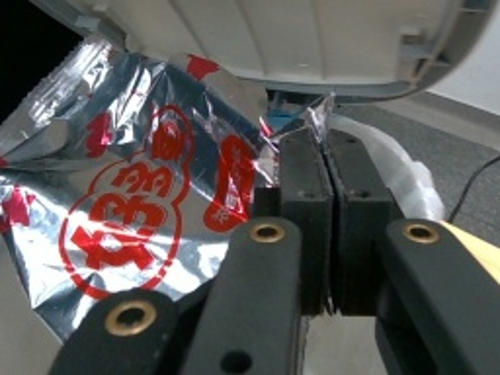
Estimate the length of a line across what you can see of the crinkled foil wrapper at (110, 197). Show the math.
True size ≈ 9.3 cm
Opposite edges: (28, 288), (224, 72)
Apparent size = √((224 − 28)² + (288 − 72)²) = 292 px
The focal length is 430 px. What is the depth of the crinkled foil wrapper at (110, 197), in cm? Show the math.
Distance = focal length × true size / apparent size = 430 × 9.3 / 292 = 13.7 cm
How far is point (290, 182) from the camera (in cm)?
8.6
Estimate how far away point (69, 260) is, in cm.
11.7
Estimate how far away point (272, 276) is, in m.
0.06
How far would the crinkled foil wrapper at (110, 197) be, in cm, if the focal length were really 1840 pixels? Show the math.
Distance = focal length × true size / apparent size = 1840 × 9.3 / 292 = 58.6 cm
